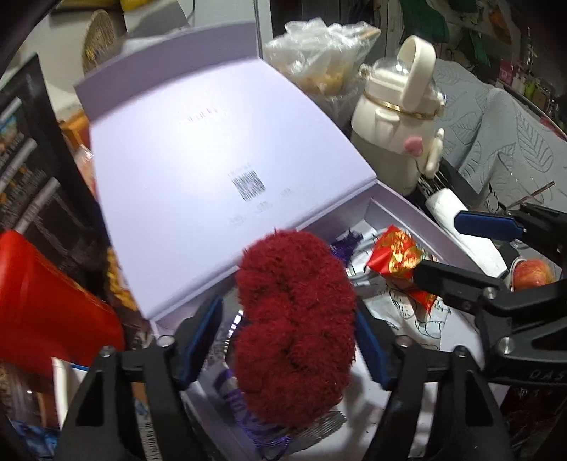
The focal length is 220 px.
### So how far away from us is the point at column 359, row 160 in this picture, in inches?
7.3

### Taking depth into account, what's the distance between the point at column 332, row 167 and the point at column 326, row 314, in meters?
0.127

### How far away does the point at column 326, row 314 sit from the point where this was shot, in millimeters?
97

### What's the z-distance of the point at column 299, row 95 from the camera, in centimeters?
19.5

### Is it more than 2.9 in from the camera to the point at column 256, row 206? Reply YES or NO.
YES

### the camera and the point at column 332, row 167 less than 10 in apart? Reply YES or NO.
YES

